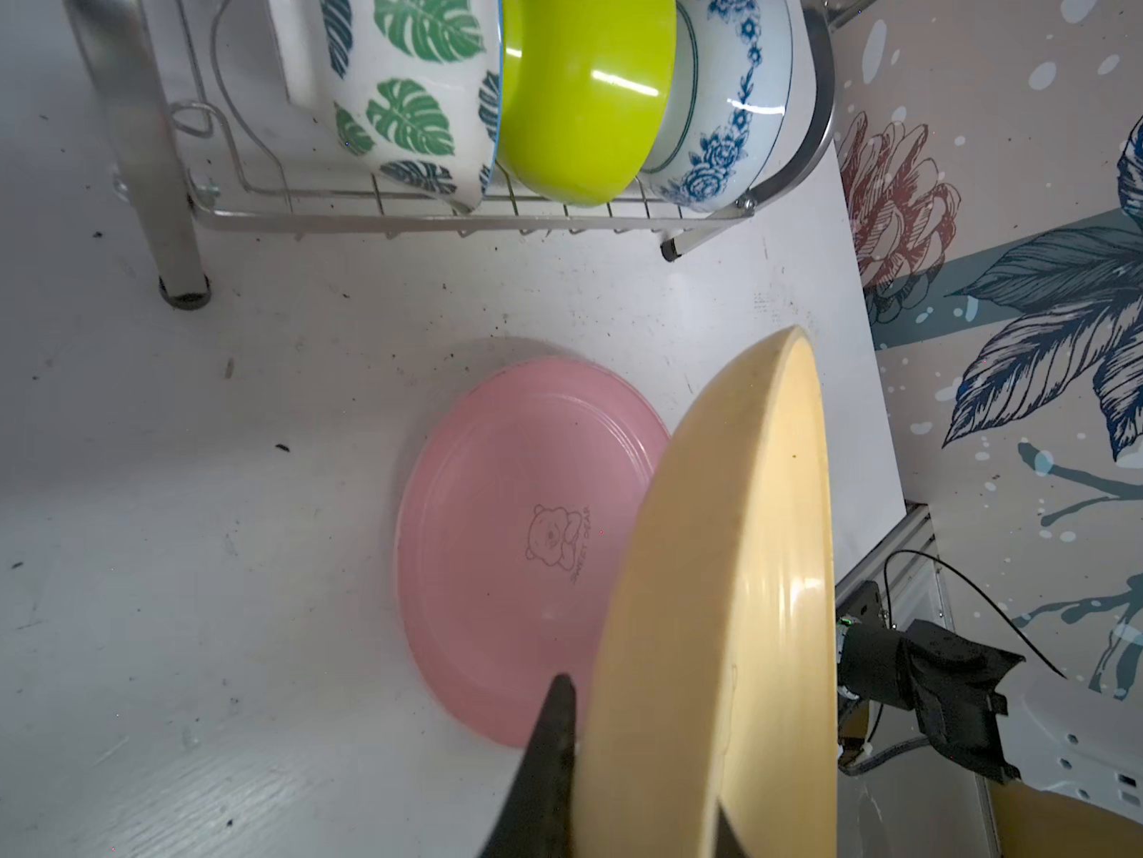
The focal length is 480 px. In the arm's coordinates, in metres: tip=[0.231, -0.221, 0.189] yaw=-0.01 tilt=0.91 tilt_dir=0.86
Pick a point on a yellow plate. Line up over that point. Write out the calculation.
Yellow plate: pixel (711, 719)
Spot straight below the gripper: (363, 590)
Gap right in the image ≈ -0.017 m, ignoring height (the point only appears right of the landing spot because of the viewpoint)
Gap up in the image ≈ 0.011 m, ignoring height (the point only appears below the landing spot because of the viewpoint)
Image right, in the arm's axes = (cos(yaw), sin(yaw)) = (cos(-0.01), sin(-0.01)) = (1.000, -0.010)
Image up, in the arm's axes = (-sin(yaw), cos(yaw)) = (0.010, 1.000)
Move = gap right * image right + gap up * image up = -0.017 * (1.000, -0.010) + 0.011 * (0.010, 1.000) = (-0.017, 0.011) m
Goal = tip + move = (0.231, -0.221) + (-0.017, 0.011) = (0.214, -0.210) m
Distance to move = sqrt((-0.017)^2 + 0.011^2) = 0.02025 m
Already lined up (within 0.02 m)? 0.02025 >= 0.02, so no
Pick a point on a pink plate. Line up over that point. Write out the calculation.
Pink plate: pixel (531, 477)
Spot straight below the gripper: (363, 590)
Gap right in the image ≈ 0.085 m
Gap up in the image ≈ 0.053 m
Image right, in the arm's axes = (cos(yaw), sin(yaw)) = (cos(-0.01), sin(-0.01)) = (1.000, -0.010)
Image up, in the arm's axes = (-sin(yaw), cos(yaw)) = (0.010, 1.000)
Move = gap right * image right + gap up * image up = 0.085 * (1.000, -0.010) + 0.053 * (0.010, 1.000) = (0.086, 0.052) m
Goal = tip + move = (0.231, -0.221) + (0.086, 0.052) = (0.317, -0.169) m
Distance to move = sqrt(0.086^2 + 0.052^2) = 0.100 m
Already lined up (within 0.02 m)? 0.100 >= 0.02, so no
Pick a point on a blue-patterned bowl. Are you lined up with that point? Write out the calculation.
Blue-patterned bowl: pixel (731, 81)
Spot straight below the gripper: (363, 590)
Gap right in the image ≈ 0.112 m
Gap up in the image ≈ 0.224 m
Image right, in the arm's axes = (cos(yaw), sin(yaw)) = (cos(-0.01), sin(-0.01)) = (1.000, -0.010)
Image up, in the arm's axes = (-sin(yaw), cos(yaw)) = (0.010, 1.000)
Move = gap right * image right + gap up * image up = 0.112 * (1.000, -0.010) + 0.224 * (0.010, 1.000) = (0.114, 0.223) m
Goal = tip + move = (0.231, -0.221) + (0.114, 0.223) = (0.345, 0.002) m
Distance to move = sqrt(0.114^2 + 0.223^2) = 0.250 m
Lined up (within 0.02 m)? 0.250 >= 0.02, so no
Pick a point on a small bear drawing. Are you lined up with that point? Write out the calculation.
Small bear drawing: pixel (554, 531)
Spot straight below the gripper: (363, 590)
Gap right in the image ≈ 0.103 m
Gap up in the image ≈ 0.023 m
Image right, in the arm's axes = (cos(yaw), sin(yaw)) = (cos(-0.01), sin(-0.01)) = (1.000, -0.010)
Image up, in the arm's axes = (-sin(yaw), cos(yaw)) = (0.010, 1.000)
Move = gap right * image right + gap up * image up = 0.103 * (1.000, -0.010) + 0.023 * (0.010, 1.000) = (0.103, 0.022) m
Goal = tip + move = (0.231, -0.221) + (0.103, 0.022) = (0.334, -0.199) m
Distance to move = sqrt(0.103^2 + 0.022^2) = 0.105 m
Lined up (within 0.02 m)? 0.105 >= 0.02, so no
